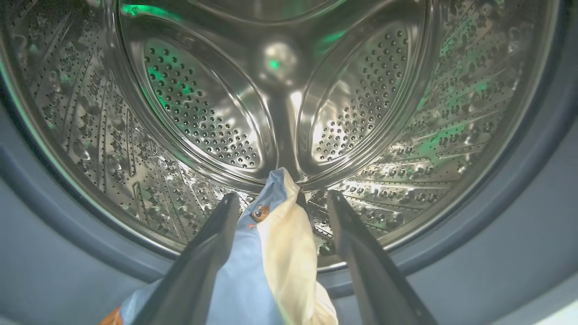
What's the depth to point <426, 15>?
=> Approximately 31.0 cm.
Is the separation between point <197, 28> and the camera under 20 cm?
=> No.
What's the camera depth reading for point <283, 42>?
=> Approximately 34.1 cm.
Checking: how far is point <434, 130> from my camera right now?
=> Approximately 32.0 cm.
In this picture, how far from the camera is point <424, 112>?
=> Approximately 34.1 cm.
